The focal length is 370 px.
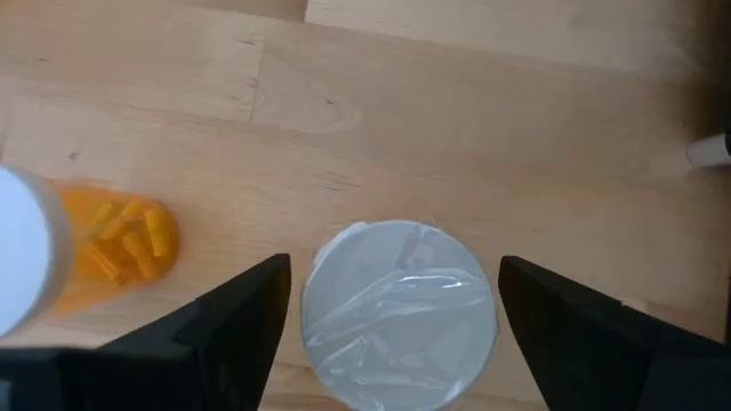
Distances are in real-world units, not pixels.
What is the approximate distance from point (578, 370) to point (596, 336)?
0.010 metres

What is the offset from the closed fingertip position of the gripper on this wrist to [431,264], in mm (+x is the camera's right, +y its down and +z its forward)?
(4, -6, -27)

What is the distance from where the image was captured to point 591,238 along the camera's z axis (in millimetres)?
148

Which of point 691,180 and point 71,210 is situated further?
point 691,180

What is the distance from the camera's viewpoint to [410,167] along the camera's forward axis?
150mm

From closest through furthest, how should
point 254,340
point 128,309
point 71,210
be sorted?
point 254,340 → point 71,210 → point 128,309

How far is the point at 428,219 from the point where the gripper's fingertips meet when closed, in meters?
0.045

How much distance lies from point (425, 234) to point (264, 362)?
0.048 meters

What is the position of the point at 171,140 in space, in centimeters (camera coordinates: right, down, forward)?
(-8.0, -2.7, 15.2)

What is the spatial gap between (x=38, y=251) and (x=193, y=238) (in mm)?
66

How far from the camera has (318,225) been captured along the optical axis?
0.489 ft

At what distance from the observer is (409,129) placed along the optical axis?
15.1cm

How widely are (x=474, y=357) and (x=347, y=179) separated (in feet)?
0.289

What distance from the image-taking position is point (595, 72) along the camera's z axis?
6.00 inches

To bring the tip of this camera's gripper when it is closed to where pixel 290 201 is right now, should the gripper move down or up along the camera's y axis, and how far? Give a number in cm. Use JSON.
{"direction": "up", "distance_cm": 2.1}

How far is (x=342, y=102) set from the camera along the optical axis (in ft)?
0.500

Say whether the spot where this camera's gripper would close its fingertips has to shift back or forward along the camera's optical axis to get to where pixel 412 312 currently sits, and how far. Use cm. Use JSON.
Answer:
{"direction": "back", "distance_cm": 2.8}

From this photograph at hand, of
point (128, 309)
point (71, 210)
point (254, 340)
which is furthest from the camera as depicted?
point (128, 309)

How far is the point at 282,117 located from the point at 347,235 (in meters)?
0.086

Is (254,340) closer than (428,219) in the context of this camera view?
Yes

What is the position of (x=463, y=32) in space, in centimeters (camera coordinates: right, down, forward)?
(4.1, -7.3, 15.4)

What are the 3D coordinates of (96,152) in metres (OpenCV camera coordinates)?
(-0.111, -0.023, 0.152)

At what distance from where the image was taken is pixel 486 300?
8.1cm

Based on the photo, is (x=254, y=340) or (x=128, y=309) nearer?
(x=254, y=340)

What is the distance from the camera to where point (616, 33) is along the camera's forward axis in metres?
0.153

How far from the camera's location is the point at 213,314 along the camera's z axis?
0.221ft

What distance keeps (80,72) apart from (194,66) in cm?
4.9
